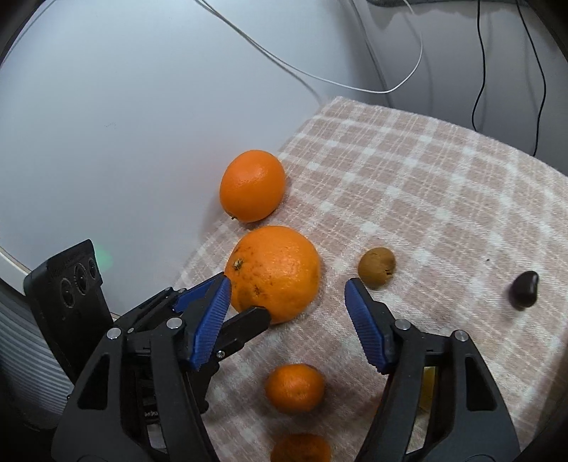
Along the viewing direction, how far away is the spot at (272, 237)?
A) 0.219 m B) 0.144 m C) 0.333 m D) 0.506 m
B
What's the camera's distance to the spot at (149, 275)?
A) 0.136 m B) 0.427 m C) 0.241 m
C
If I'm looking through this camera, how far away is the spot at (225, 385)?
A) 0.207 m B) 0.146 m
B
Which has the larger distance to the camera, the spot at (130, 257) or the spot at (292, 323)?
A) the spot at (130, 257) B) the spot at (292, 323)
A
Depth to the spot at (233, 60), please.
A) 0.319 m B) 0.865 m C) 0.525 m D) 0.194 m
D
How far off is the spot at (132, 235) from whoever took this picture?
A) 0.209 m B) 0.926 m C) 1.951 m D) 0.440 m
A
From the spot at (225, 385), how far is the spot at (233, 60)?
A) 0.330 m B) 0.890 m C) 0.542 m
A
